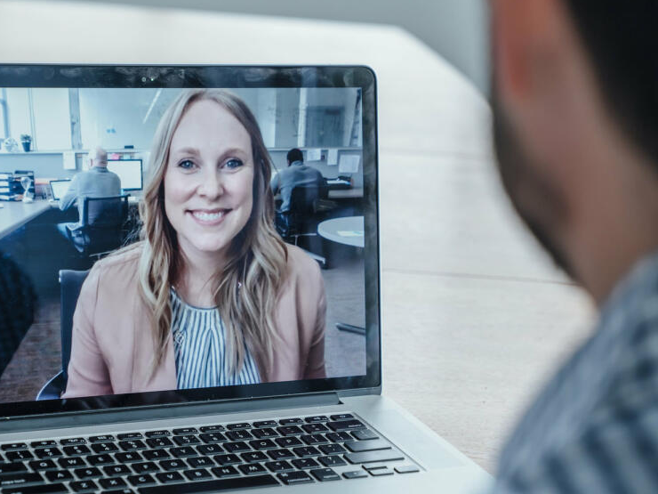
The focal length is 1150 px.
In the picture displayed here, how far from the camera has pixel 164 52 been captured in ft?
7.01

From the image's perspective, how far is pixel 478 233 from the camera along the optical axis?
4.73 feet

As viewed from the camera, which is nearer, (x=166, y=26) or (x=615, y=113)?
(x=615, y=113)

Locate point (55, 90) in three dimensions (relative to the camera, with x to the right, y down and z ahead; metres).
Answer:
(-0.20, -0.12, 0.85)

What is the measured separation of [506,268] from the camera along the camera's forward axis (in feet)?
4.36

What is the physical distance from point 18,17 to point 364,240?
170 cm

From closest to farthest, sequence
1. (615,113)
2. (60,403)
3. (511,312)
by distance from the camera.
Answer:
(615,113) → (60,403) → (511,312)

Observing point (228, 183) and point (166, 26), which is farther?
point (166, 26)

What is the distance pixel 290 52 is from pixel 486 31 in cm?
186

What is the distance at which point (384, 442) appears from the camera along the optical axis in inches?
33.4

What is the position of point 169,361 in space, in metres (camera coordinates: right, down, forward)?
(-0.12, 0.09, 0.86)

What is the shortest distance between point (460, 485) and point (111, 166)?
34 cm

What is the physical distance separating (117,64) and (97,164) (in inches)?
3.4

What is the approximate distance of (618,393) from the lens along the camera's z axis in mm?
322

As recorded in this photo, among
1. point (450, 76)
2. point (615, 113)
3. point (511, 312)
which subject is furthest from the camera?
point (450, 76)

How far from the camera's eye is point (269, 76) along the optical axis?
2.99ft

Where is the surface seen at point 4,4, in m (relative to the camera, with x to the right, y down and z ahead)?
(-0.73, -0.55, 2.59)

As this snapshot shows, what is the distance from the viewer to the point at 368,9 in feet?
11.4

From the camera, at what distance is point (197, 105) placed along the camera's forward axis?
885 mm

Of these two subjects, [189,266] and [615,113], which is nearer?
[615,113]

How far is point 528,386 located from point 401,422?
0.57 feet

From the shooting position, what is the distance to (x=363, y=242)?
3.08 ft

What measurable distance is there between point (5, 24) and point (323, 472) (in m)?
1.78
